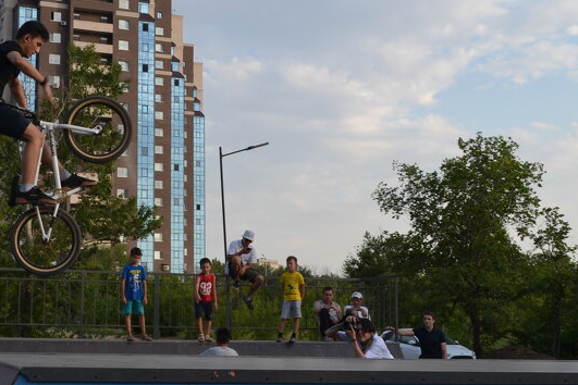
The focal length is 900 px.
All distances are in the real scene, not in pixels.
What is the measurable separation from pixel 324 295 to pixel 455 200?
36.5 meters

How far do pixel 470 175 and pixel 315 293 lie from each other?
34.0 metres

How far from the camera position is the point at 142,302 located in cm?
1615

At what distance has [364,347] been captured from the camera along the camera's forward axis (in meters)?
13.0

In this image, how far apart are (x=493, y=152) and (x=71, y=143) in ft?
153

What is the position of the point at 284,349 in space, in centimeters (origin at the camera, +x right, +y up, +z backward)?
(-11, -273, -1599)

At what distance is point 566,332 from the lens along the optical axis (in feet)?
183

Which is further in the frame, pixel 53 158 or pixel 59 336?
pixel 59 336

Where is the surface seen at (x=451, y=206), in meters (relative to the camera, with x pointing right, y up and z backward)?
(9.02, -0.71, -52.71)

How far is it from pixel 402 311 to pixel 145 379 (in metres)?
52.4

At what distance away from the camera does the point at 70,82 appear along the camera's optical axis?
29.9 meters

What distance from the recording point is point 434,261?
52.8m

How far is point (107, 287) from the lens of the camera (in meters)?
17.6

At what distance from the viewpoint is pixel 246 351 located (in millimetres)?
15739

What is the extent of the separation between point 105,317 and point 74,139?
906 cm

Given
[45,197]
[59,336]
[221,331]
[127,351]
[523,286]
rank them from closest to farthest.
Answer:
1. [45,197]
2. [221,331]
3. [127,351]
4. [59,336]
5. [523,286]

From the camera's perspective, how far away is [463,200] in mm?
52330

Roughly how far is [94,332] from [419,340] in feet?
20.6

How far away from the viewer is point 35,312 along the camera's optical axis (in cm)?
1743

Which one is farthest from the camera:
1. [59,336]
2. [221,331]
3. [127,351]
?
[59,336]

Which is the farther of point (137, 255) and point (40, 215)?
point (137, 255)

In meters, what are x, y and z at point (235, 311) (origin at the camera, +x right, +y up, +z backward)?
(-1.11, -2.41, -18.40)

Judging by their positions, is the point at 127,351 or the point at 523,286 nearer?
the point at 127,351
